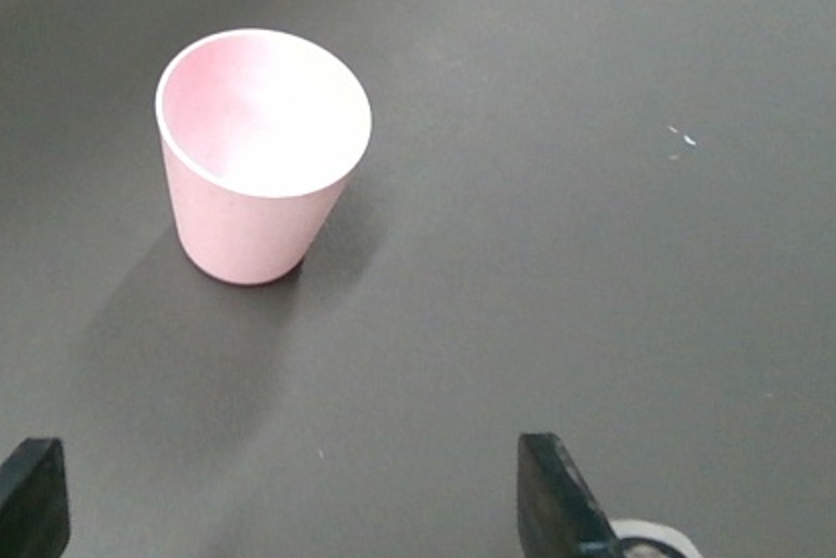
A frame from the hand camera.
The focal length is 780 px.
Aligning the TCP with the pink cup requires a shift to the left.
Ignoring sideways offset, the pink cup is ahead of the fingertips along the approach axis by 16.1cm.
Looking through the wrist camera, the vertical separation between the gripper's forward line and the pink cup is 8.0cm up.
